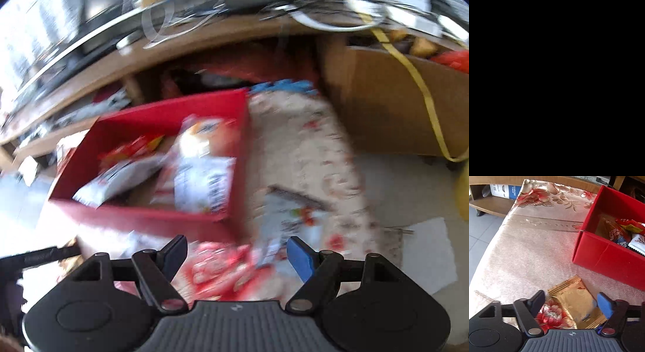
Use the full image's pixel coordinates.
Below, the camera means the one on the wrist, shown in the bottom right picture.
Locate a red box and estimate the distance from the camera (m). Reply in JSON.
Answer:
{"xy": [631, 268], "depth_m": 0.145}

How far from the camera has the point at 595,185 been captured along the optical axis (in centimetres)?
26.3

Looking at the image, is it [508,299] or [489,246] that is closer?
[508,299]

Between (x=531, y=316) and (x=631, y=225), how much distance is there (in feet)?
0.726

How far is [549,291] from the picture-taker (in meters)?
0.168

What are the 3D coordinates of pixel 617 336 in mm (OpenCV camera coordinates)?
(31, 39, 52)

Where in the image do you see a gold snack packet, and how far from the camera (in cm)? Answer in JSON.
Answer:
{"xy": [573, 300], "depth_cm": 15.7}

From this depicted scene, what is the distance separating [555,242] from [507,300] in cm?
12.3

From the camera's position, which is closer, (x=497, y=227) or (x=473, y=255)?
(x=473, y=255)

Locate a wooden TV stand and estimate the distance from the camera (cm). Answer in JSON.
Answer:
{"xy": [532, 176], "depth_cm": 30.2}

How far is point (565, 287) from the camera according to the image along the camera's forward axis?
16.9cm

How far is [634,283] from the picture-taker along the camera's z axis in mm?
169

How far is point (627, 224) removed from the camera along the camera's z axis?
0.199 metres

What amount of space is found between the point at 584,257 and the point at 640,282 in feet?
0.320

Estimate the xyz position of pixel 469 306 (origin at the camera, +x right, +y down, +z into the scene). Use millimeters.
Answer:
(-136, 62, 147)

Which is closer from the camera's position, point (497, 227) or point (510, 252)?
point (510, 252)

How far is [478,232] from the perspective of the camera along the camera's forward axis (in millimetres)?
581

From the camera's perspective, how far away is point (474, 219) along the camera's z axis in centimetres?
64.0

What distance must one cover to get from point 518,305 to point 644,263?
5.79 inches

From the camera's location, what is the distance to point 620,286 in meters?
0.179
